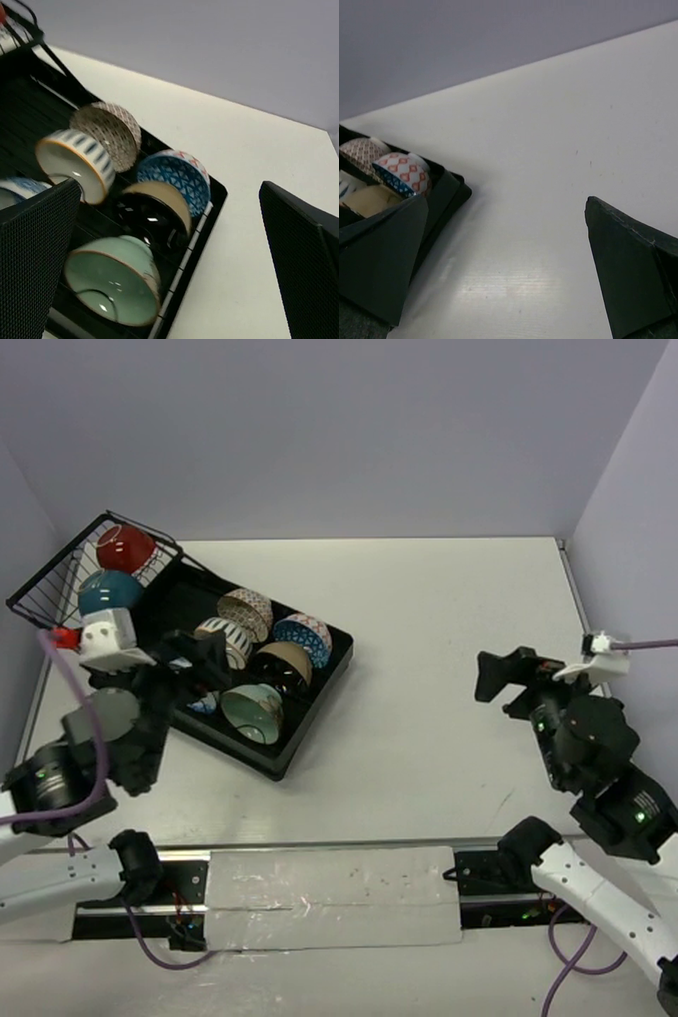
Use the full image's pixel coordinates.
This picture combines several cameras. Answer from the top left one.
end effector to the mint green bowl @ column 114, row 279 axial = 3.8 cm.
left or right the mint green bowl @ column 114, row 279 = Left.
